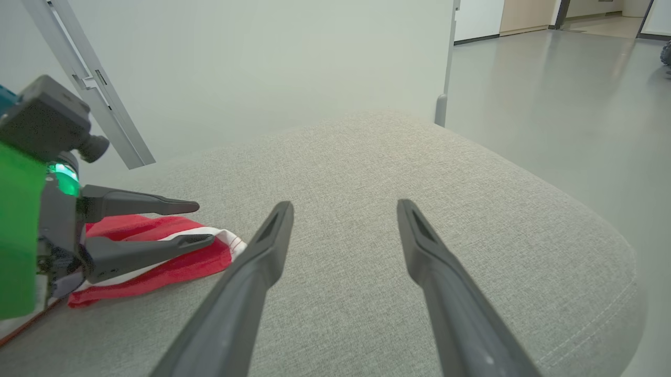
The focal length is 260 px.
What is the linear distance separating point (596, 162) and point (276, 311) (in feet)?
4.956

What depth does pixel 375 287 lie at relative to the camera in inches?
8.28

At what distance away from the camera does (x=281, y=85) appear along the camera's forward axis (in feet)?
2.405

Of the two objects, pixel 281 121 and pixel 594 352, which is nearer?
pixel 594 352

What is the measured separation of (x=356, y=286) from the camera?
21.1 centimetres

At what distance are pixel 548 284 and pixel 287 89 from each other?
71.9cm

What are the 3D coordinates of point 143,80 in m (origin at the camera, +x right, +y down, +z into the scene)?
(-0.458, -0.263, 0.614)

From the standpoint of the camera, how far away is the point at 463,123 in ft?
5.520

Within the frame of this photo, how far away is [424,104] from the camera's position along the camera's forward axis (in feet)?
3.066

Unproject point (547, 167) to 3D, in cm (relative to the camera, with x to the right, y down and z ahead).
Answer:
(99.6, -9.6, 116.9)

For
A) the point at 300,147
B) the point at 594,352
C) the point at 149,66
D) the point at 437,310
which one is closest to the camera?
the point at 437,310

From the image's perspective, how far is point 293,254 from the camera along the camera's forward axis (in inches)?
9.40

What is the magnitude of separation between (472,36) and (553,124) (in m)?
2.599

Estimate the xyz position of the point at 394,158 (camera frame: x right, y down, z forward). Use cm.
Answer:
(8.5, -4.1, 35.5)

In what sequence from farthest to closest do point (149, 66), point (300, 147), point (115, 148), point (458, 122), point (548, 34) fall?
point (548, 34) → point (458, 122) → point (115, 148) → point (149, 66) → point (300, 147)

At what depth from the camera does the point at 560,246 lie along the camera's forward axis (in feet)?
0.752

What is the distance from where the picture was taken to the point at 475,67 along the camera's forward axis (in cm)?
261.6

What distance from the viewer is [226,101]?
2.312ft

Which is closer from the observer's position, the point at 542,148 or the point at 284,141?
the point at 284,141

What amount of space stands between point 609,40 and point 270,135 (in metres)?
4.423

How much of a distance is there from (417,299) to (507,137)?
1623mm

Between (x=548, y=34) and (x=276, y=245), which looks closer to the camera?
(x=276, y=245)

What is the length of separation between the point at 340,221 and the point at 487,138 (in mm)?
1580
